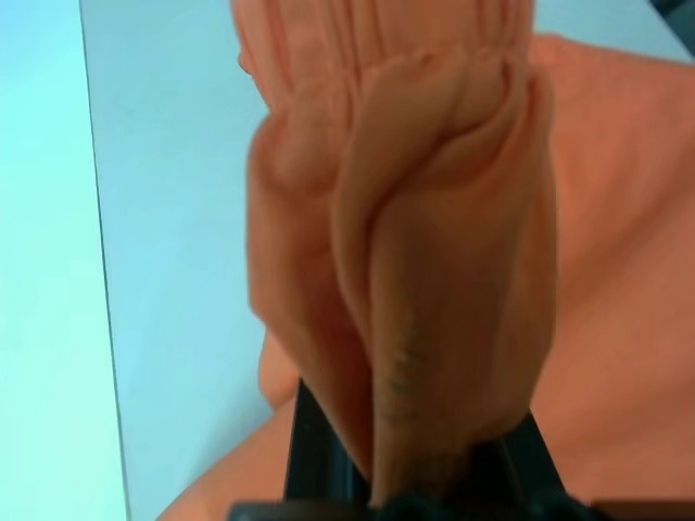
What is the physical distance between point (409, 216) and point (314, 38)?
1.27 inches

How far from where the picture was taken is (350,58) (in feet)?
0.219

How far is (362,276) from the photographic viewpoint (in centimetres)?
7.2

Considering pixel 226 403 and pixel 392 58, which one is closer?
pixel 392 58

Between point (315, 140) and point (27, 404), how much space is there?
0.996ft

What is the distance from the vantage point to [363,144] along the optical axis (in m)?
0.071

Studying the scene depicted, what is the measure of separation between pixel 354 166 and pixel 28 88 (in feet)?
1.398

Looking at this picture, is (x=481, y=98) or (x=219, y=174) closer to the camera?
(x=481, y=98)

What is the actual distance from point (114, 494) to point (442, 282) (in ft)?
0.865

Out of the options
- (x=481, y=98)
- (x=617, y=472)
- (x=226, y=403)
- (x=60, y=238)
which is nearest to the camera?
(x=481, y=98)

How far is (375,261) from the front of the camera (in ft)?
0.228

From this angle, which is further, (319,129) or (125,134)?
(125,134)

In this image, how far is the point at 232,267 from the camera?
10.34 inches

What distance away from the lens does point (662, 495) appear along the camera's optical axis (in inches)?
5.48

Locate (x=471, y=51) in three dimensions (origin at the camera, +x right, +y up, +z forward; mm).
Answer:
(19, 32, 65)

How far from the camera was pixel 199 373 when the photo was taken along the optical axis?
0.250 metres

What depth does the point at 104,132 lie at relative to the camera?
32.7 cm

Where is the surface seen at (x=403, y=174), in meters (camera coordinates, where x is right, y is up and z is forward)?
(0.010, 0.015, 0.070)

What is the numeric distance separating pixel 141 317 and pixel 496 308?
0.831 ft

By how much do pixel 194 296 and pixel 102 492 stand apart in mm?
123

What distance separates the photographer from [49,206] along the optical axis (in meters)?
0.322

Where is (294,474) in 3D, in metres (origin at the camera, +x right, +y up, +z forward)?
(-0.008, -0.035, 0.070)

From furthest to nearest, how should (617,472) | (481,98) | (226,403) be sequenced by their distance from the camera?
(226,403) > (617,472) > (481,98)
